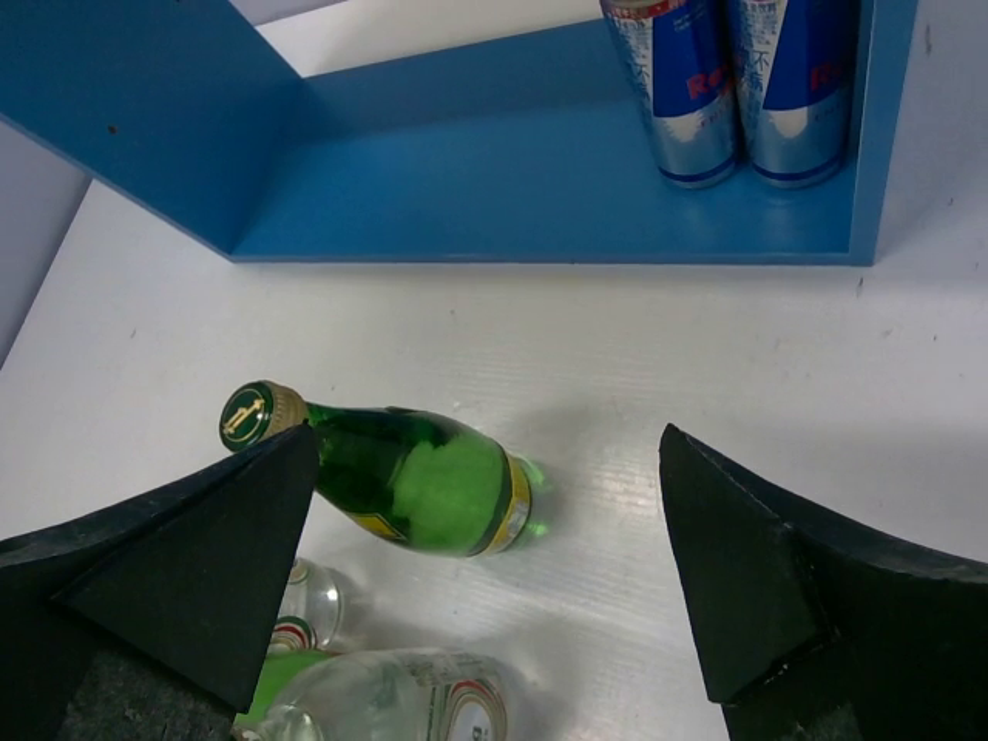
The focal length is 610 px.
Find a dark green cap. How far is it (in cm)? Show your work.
Location: (263, 409)
Endpoints: (219, 428), (295, 393)
Span in pixels = sqrt((295 - 219)^2 + (428 - 393)^2) = 84 px
Physical span: about 2.8 cm
Depth = focal length * physical span / span in pixels = 610 * 2.8 / 84 = 20.3 cm
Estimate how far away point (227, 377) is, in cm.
50.4
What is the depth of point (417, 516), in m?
0.263
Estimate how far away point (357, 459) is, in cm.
23.9
